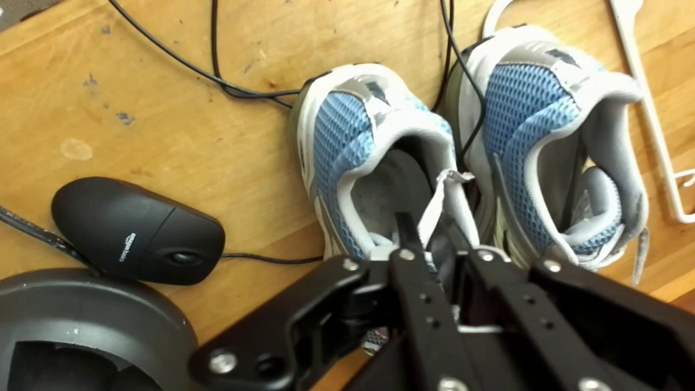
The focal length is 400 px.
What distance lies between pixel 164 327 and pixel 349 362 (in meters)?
0.219

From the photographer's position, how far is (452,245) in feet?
0.464

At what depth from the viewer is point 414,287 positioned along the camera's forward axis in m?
0.103

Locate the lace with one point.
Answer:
(434,211)

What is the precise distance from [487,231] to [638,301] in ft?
0.700

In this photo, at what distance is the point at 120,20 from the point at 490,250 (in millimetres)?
231

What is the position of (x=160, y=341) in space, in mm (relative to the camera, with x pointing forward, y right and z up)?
(277, -132, -100)

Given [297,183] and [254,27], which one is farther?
[297,183]

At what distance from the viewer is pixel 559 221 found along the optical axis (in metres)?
0.303

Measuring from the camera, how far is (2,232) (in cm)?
25.7

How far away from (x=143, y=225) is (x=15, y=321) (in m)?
0.088

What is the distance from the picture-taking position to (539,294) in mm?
100

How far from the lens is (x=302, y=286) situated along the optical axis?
4.32 inches

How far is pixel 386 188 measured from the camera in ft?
0.855

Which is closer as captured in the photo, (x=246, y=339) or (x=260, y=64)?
(x=246, y=339)

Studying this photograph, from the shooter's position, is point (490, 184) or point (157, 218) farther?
point (490, 184)

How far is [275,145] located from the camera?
10.83 inches

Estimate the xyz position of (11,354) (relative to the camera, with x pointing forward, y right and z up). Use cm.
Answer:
(22.3, -19.0, -8.8)
